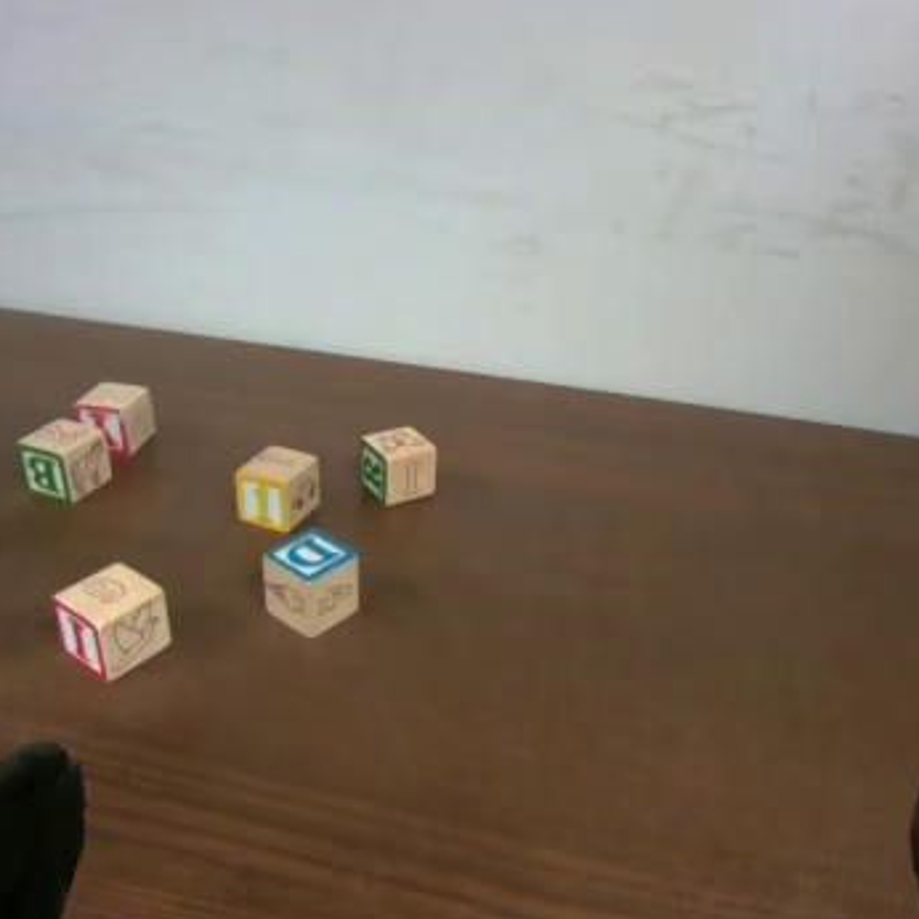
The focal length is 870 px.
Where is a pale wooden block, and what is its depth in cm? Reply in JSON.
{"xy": [110, 609], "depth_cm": 33.3}
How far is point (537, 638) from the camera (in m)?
0.386
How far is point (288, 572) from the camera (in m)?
0.361
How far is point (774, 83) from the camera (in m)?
0.522
